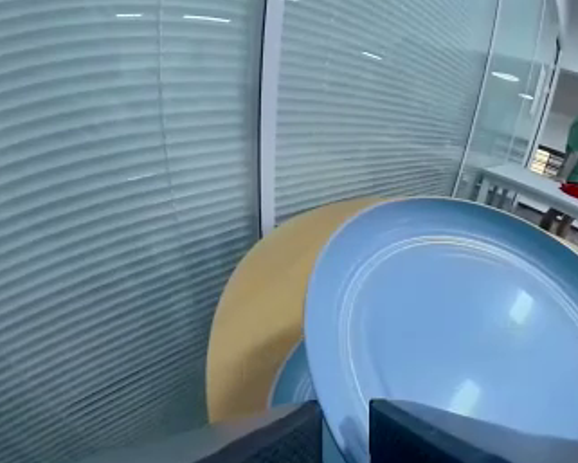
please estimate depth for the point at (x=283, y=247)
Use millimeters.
about 491 mm
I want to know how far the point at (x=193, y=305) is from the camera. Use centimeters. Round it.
about 57 cm
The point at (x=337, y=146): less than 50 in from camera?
yes
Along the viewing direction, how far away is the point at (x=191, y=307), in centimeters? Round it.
about 57 cm
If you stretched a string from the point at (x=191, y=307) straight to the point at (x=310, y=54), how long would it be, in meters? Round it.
about 0.57 m
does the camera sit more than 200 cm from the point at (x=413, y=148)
no
